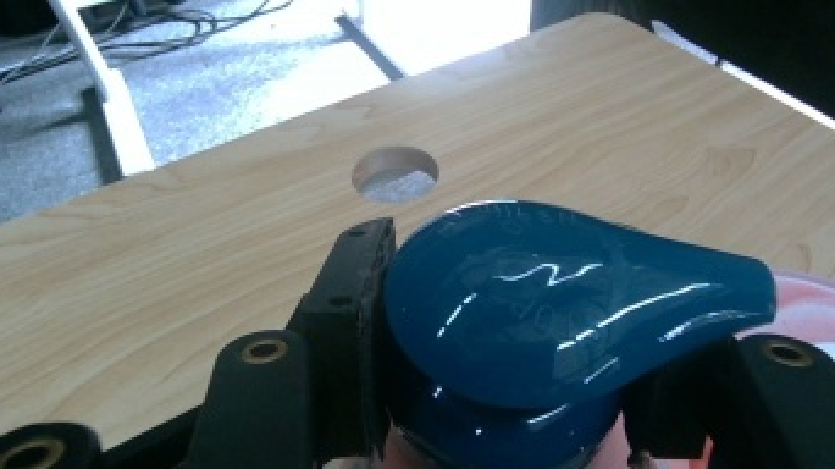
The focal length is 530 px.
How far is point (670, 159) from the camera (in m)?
0.313
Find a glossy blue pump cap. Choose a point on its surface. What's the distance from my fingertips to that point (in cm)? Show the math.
Where the fingertips would meet: at (489, 282), depth ≈ 11.4 cm
Glossy blue pump cap: at (545, 301), depth ≈ 7.5 cm
Ahead = object depth - fingertip depth = 7.5 - 11.4 = -3.9 cm
Right of the fingertips ≈ 0.5 cm
Down from the fingertips ≈ 0.0 cm
Distance = sqrt(ahead^2 + right^2 + down^2) = sqrt((-3.9)^2 + 0.5^2 + 0.0^2) = 3.9 cm
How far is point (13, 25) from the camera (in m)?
1.603
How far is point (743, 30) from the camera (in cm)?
116.4
